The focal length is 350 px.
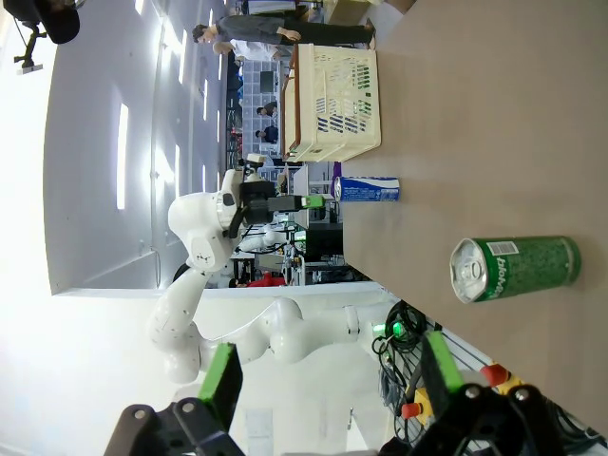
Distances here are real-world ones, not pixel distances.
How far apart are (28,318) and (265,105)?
498.8cm

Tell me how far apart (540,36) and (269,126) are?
5568 mm

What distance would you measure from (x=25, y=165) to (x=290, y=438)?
217.6 centimetres

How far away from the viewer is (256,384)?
4.577ft

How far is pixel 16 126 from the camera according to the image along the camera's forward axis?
1706mm

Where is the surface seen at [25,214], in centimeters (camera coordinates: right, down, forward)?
(-162.4, -14.7, 162.9)

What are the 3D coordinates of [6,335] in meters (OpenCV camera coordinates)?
(-1.687, 0.566, 1.449)

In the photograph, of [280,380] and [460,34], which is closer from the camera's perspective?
[460,34]

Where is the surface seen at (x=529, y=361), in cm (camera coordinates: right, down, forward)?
(29.1, 15.3, 34.4)

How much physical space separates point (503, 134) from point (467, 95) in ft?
0.367

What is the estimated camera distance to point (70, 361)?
1.432 metres

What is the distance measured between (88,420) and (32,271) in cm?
89.5

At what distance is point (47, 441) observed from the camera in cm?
137.3

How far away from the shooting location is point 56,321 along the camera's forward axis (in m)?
1.455

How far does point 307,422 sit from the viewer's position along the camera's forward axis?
137.7 centimetres

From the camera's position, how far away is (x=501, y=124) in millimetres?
390

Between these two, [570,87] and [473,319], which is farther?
[473,319]

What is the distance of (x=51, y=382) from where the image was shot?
142.0cm

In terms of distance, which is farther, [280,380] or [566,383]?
[280,380]

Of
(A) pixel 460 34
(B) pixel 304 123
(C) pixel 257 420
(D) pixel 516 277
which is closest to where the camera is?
(D) pixel 516 277

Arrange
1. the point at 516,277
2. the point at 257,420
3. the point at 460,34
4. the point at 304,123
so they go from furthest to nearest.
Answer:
1. the point at 257,420
2. the point at 304,123
3. the point at 460,34
4. the point at 516,277

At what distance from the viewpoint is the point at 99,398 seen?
1.405 metres

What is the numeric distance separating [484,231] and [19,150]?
247.9cm
